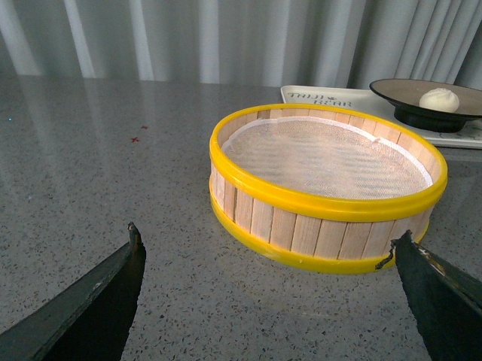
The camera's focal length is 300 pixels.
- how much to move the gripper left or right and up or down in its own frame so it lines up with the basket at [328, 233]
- Right 54 millimeters / down 69 millimeters.
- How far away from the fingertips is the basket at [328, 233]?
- 127 millimeters.
